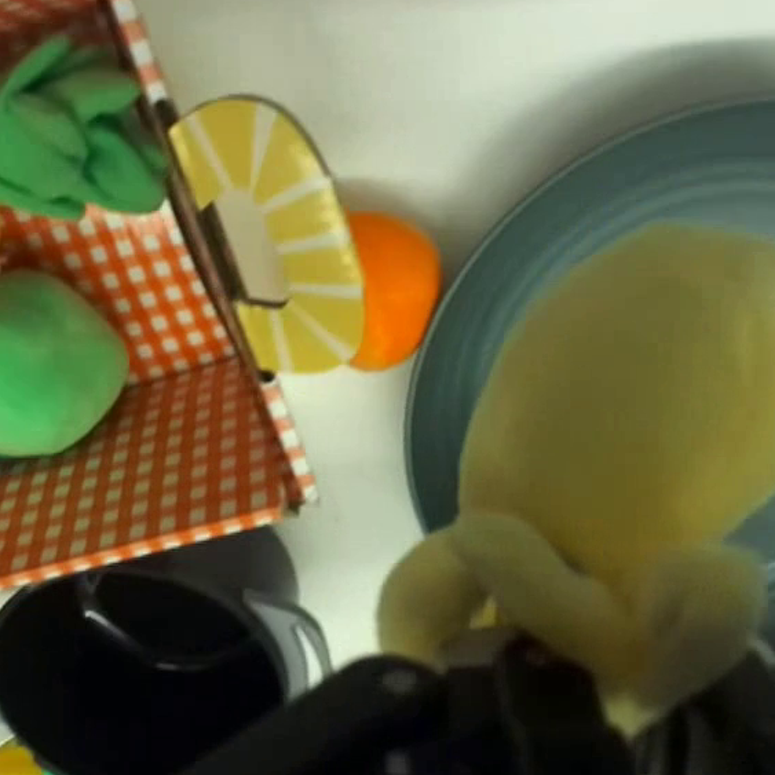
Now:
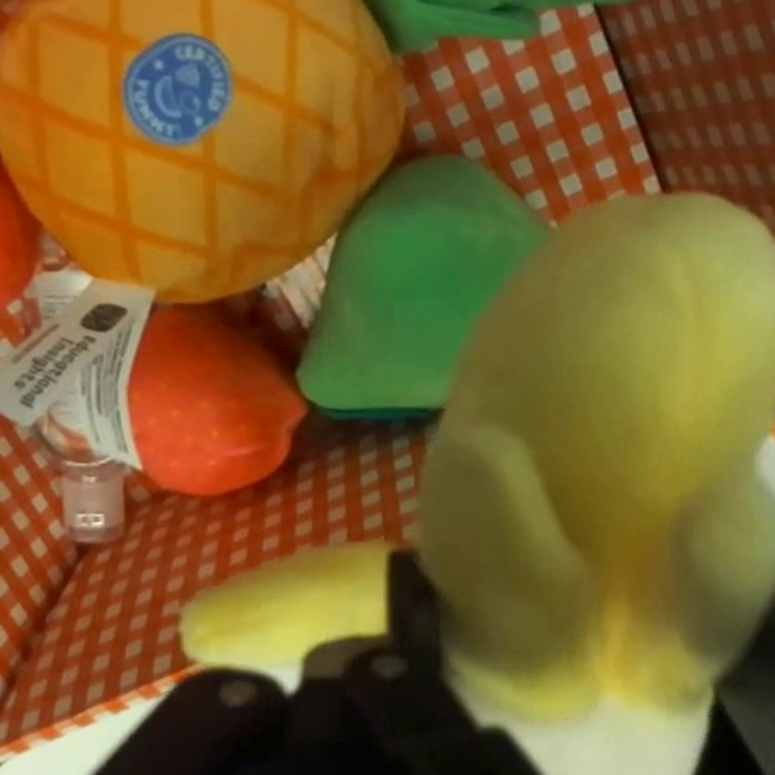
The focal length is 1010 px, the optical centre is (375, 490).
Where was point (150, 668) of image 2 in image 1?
out of view
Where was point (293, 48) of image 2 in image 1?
out of view
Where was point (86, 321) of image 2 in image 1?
out of view
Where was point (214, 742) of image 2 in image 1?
on the gripper
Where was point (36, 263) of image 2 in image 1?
out of view
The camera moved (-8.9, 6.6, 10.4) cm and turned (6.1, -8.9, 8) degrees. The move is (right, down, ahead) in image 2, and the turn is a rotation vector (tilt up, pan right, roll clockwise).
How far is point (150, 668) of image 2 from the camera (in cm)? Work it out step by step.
Match in image 1: out of view, so can't triangulate
Depth by eye ≈ 27.3 cm
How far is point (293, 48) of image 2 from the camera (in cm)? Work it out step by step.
Match in image 1: out of view, so can't triangulate
Depth by eye ≈ 22.1 cm
